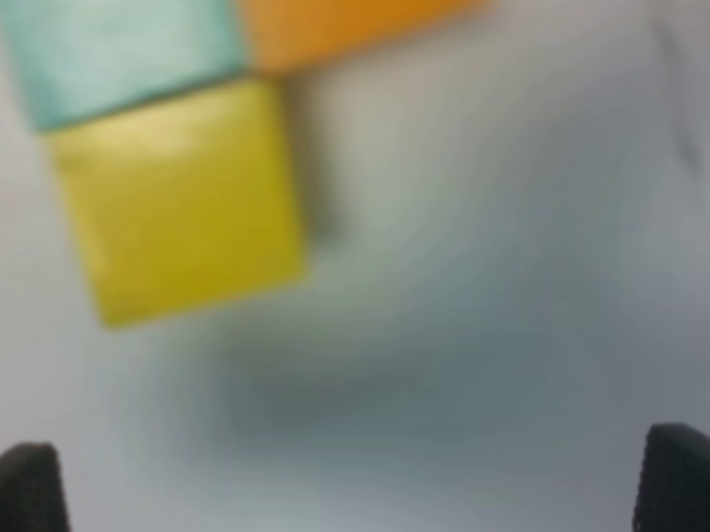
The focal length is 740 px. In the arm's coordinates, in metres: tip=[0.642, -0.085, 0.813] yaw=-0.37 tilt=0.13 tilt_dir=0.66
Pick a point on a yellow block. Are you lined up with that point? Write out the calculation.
Yellow block: at (180, 193)
Where the gripper would land: (318, 358)
Gap right in the picture ≈ -0.026 m
Gap up in the picture ≈ 0.041 m
Picture right, in the arm's axes = (cos(yaw), sin(yaw)) = (cos(-0.37), sin(-0.37)) = (0.932, -0.362)
Picture up, in the arm's axes = (-sin(yaw), cos(yaw)) = (0.362, 0.932)
Move = gap right × picture right + gap up × picture up = -0.026 × (0.932, -0.362) + 0.041 × (0.362, 0.932) = (-0.009, 0.048) m
New position = tip + move = (0.642, -0.085) + (-0.009, 0.048) = (0.633, -0.037) m
Length of the move = √((-0.009)² + 0.048²) = 0.049 m
Lined up (within 0.02 m)? 0.049 ≥ 0.02, so no
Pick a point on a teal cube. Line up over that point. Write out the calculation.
Teal cube: at (95, 49)
Where the gripper would land: (318, 358)
Gap right in the picture ≈ -0.038 m
Gap up in the picture ≈ 0.066 m
Picture right, in the arm's axes = (cos(yaw), sin(yaw)) = (cos(-0.37), sin(-0.37)) = (0.932, -0.362)
Picture up, in the arm's axes = (-sin(yaw), cos(yaw)) = (0.362, 0.932)
Move = gap right × picture right + gap up × picture up = -0.038 × (0.932, -0.362) + 0.066 × (0.362, 0.932) = (-0.012, 0.075) m
New position = tip + move = (0.642, -0.085) + (-0.012, 0.075) = (0.630, -0.010) m
Length of the move = √((-0.012)² + 0.075²) = 0.076 m
Lined up before the move (within 0.02 m)? 0.076 ≥ 0.02, so no
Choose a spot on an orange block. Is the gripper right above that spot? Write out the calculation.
Orange block: at (300, 25)
Where the gripper would land: (318, 358)
Gap right in the picture ≈ -0.005 m
Gap up in the picture ≈ 0.070 m
Picture right, in the arm's axes = (cos(yaw), sin(yaw)) = (cos(-0.37), sin(-0.37)) = (0.932, -0.362)
Picture up, in the arm's axes = (-sin(yaw), cos(yaw)) = (0.362, 0.932)
Move = gap right × picture right + gap up × picture up = -0.005 × (0.932, -0.362) + 0.070 × (0.362, 0.932) = (0.021, 0.067) m
New position = tip + move = (0.642, -0.085) + (0.021, 0.067) = (0.663, -0.018) m
Length of the move = √(0.021² + 0.067²) = 0.070 m
Lined up (within 0.02 m)? 0.070 ≥ 0.02, so no
